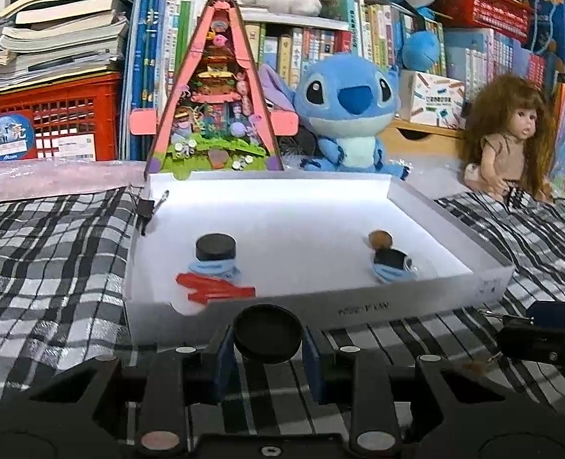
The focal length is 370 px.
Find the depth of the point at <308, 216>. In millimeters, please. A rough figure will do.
382 millimetres.
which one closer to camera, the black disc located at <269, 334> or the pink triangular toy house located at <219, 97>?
The black disc.
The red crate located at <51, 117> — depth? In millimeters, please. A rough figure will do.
456 millimetres.
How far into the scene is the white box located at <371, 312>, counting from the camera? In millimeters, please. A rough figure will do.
235 millimetres.
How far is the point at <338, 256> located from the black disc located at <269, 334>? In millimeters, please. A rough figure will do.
169 millimetres.
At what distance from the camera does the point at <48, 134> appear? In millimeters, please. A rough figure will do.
466 millimetres.
